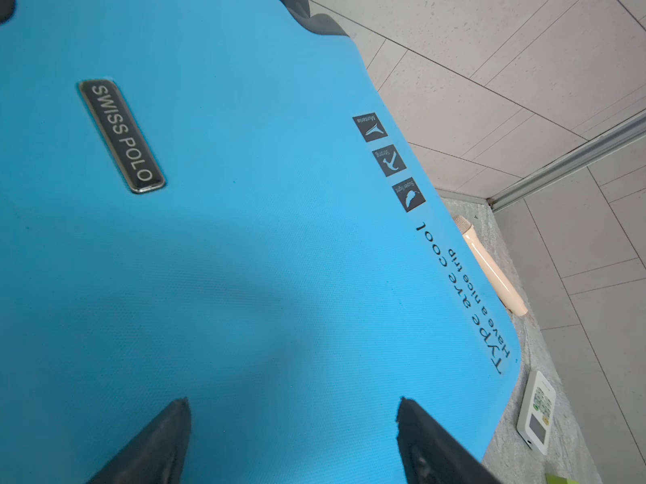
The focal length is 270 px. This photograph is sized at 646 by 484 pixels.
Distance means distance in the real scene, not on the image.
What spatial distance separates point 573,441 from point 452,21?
706mm

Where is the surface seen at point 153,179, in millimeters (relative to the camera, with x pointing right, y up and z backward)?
(-77, 26, -117)

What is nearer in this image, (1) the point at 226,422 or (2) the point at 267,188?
(1) the point at 226,422

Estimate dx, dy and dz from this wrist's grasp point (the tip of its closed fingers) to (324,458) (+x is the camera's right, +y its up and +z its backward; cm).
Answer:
(1.1, -3.4, -2.6)

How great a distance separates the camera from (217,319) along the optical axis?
0.11m

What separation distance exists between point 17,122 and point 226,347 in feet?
0.39

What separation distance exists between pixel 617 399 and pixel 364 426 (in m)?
0.77

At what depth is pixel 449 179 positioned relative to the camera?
2.184ft

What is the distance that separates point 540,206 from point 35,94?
0.94m

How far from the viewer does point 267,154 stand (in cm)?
15.6

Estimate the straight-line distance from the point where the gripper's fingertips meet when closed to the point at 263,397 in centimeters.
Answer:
2.8

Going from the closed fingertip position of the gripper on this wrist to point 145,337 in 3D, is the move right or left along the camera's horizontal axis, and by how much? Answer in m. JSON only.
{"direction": "left", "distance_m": 0.059}

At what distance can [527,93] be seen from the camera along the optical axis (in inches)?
19.04

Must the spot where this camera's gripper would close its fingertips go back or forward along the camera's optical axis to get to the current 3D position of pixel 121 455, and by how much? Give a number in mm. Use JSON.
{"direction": "back", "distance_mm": 32}

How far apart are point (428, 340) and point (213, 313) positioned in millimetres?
127

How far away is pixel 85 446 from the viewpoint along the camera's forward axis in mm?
80

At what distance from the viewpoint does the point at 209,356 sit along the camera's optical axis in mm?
107

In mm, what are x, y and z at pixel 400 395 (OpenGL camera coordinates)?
(40, -77, -146)

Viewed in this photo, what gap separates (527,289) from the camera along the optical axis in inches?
30.01

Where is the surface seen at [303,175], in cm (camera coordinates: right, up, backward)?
(-1.3, 3.7, -16.5)

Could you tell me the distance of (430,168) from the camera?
0.62 metres

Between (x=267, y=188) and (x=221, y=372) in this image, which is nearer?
(x=221, y=372)

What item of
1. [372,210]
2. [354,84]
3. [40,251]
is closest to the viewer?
[40,251]

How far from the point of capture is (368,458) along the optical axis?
12.6cm

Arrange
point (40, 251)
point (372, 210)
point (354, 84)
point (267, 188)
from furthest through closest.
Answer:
point (354, 84)
point (372, 210)
point (267, 188)
point (40, 251)

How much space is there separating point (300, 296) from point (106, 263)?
0.276 feet

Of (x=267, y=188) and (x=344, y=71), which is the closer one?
(x=267, y=188)
